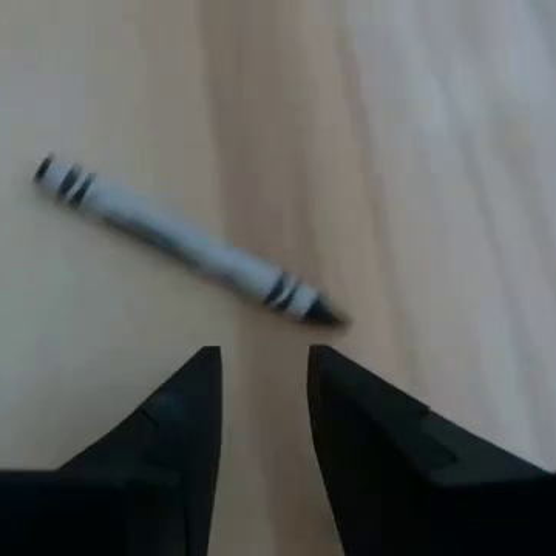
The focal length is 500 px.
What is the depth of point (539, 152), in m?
0.178
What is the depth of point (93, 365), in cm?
12.1
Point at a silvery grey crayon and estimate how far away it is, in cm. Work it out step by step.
Pixel: (79, 190)
Edges: (39, 168), (343, 322)
Size in the image = √((343 − 39)² + (322 − 168)²) = 341 px
Physical size ≈ 9.1 cm
Distance = focal length × physical size ÷ size in the image = 500 × 9.1 ÷ 341 = 13.3 cm
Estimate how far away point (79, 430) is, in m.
0.116
